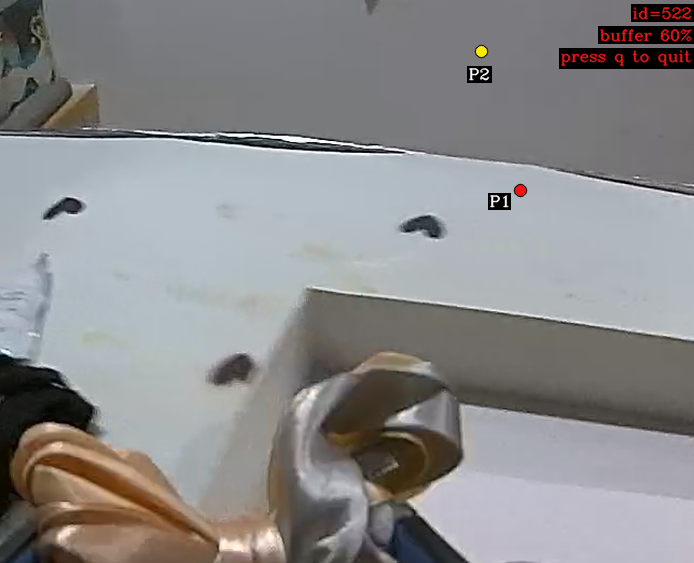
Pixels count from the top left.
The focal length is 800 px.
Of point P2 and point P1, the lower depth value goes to point P1.
